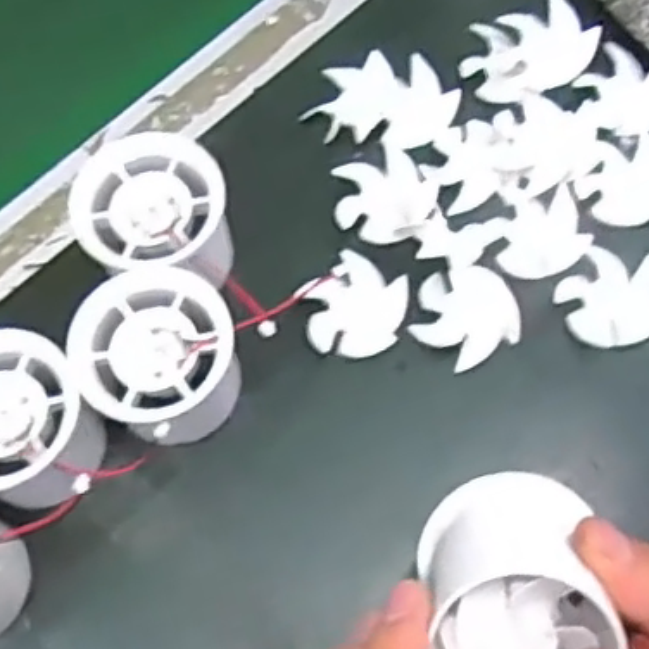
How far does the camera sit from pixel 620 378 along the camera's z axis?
38.6cm

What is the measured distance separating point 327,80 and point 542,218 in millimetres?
112

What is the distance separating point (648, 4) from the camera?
1.366 ft

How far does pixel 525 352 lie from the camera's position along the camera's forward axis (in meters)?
0.39

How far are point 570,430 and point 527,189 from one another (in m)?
0.10

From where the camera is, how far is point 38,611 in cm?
37.1

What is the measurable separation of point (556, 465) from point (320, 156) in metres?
0.16

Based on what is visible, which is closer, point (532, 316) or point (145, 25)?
point (532, 316)

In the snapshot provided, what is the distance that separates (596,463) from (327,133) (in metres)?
0.18

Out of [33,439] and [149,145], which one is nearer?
[33,439]

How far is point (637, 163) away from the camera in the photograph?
41.0cm

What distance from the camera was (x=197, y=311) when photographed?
1.175 feet

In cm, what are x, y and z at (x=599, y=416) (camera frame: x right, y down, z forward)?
(10.9, 3.6, 38.4)

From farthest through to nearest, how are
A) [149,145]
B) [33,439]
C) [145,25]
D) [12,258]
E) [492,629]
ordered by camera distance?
[145,25] > [12,258] > [149,145] > [33,439] > [492,629]

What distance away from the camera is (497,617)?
0.26m

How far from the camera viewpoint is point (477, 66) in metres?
0.43

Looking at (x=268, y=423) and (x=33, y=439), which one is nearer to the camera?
(x=33, y=439)

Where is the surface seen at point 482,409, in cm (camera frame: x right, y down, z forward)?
(6.3, 3.4, 38.7)

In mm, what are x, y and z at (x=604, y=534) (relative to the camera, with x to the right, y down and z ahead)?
(75, 56, 258)

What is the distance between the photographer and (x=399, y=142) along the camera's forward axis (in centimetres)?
41.7

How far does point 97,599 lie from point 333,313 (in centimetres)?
14.2

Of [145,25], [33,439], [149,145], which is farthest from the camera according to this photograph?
[145,25]
